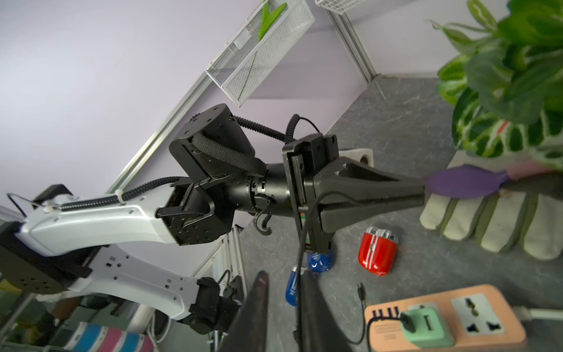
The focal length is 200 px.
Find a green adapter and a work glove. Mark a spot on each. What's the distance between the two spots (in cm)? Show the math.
Green adapter: pixel (431, 334), depth ≈ 20.4 cm
Work glove: pixel (515, 225), depth ≈ 25.2 cm
Gap in the image plane ≈ 17.2 cm
Depth gap = 25.2 - 20.4 = 4.8 cm
Straight-line distance = sqrt(gap in the image plane^2 + depth gap^2) = sqrt(17.2^2 + 4.8^2) = 17.9 cm
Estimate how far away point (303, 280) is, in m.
0.088
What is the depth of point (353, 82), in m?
0.712
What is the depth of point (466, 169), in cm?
32.4
